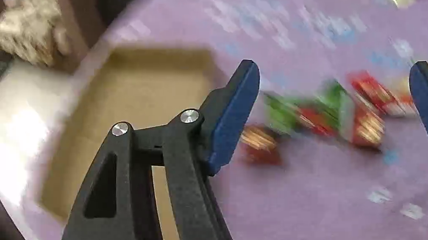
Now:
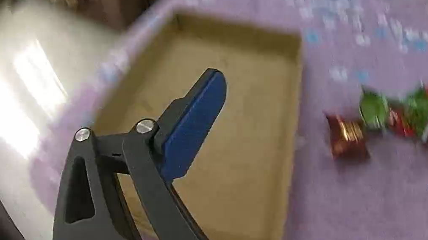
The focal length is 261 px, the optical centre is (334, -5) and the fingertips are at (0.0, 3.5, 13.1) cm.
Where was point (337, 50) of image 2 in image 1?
[256, 57]
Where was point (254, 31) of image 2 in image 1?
[174, 54]
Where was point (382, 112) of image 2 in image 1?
[287, 115]
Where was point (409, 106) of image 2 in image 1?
[322, 104]
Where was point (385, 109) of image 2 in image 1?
[291, 111]
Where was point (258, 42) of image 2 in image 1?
[177, 63]
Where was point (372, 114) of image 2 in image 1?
[279, 119]
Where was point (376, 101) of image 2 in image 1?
[279, 105]
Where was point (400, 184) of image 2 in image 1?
[325, 189]
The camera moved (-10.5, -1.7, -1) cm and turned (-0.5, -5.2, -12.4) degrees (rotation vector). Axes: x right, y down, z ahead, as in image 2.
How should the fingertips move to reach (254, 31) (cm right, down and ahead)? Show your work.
Match in image 1: (174, 54)
Lens distortion: too large to triangulate
Depth by eye ~ 34.6 cm
Right of the camera ~ -11.0 cm
Down from the camera ~ 5.0 cm
Offset = (right, down, depth) - fingertips = (-11.0, 5.0, 34.6) - (0.0, 3.5, 13.1) = (-11.0, 1.5, 21.5) cm
If I closed now, would that point be between the fingertips? no
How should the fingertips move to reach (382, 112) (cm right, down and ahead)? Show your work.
Match in image 1: (287, 115)
Lens distortion: too large to triangulate
Depth by eye ~ 27.1 cm
Right of the camera ~ 5.4 cm
Down from the camera ~ 13.2 cm
Offset = (right, down, depth) - fingertips = (5.4, 13.2, 27.1) - (0.0, 3.5, 13.1) = (5.4, 9.7, 14.0) cm
If I closed now, would that point be between the fingertips? no
